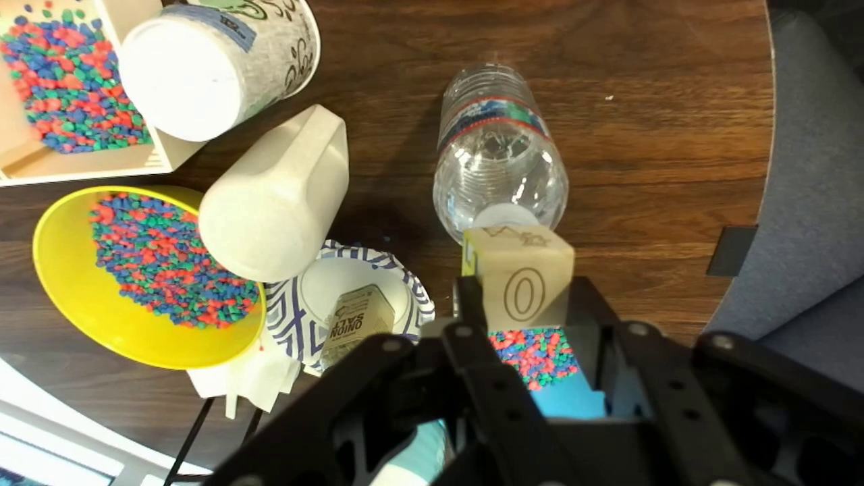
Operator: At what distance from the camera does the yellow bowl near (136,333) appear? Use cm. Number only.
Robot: 43.5
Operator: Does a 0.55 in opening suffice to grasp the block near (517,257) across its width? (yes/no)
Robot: No
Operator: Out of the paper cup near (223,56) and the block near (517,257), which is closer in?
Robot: block
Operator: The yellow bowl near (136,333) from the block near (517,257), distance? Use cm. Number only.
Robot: 40.8
